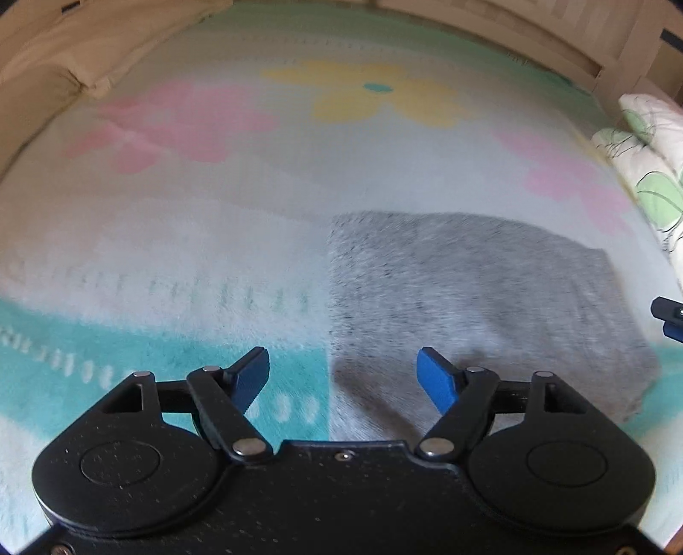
Pixel <341, 105> and pixel <324, 287>: which is further from the camera? Reply in plain English.
=> My answer is pixel <341, 105>.
Estimate how far from the lens pixel <92, 314> is. Reply in plain English.
=> About 6.2 in.
What is the distance between the camera and pixel <335, 188>? Reply in plain English.
=> It's 11.1 in away.
